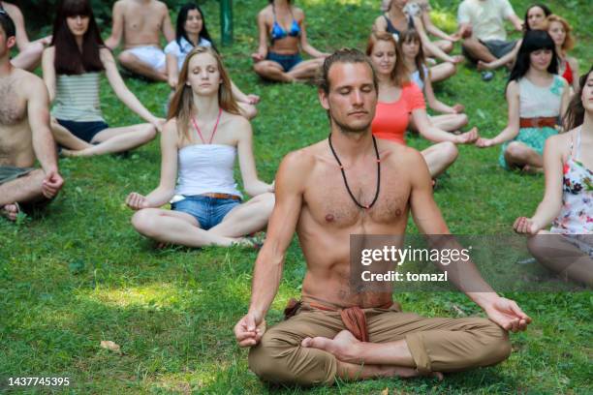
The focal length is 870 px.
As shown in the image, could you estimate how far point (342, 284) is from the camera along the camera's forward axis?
14.6ft

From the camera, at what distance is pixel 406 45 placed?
979cm

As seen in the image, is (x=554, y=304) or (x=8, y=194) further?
(x=8, y=194)

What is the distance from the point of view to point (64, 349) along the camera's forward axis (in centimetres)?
475

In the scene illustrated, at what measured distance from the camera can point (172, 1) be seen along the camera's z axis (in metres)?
14.1

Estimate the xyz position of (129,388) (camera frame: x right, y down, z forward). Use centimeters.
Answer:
(-84, 96, 438)

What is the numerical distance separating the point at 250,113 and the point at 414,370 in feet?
18.8

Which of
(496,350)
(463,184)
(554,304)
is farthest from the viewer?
(463,184)

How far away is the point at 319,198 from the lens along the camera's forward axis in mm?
4391

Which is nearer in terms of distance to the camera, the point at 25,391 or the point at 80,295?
the point at 25,391

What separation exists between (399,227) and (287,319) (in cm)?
75

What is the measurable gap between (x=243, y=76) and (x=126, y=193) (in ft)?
15.6

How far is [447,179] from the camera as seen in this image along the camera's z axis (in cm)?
862

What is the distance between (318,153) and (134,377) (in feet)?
4.90

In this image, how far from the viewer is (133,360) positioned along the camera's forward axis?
15.4 ft

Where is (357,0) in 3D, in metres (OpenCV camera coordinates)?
(1.06, -3.46, 15.34)

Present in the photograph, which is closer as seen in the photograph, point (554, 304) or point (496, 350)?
point (496, 350)

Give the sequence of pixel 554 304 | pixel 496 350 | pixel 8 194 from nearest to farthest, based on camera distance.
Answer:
pixel 496 350
pixel 554 304
pixel 8 194

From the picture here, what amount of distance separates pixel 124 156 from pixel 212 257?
299 centimetres

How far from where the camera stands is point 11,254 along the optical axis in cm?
628

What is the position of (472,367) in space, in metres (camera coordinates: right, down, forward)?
(0.85, 0.82, 4.21)

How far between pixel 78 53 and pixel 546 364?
5.84 metres

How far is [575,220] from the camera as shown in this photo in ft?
19.4
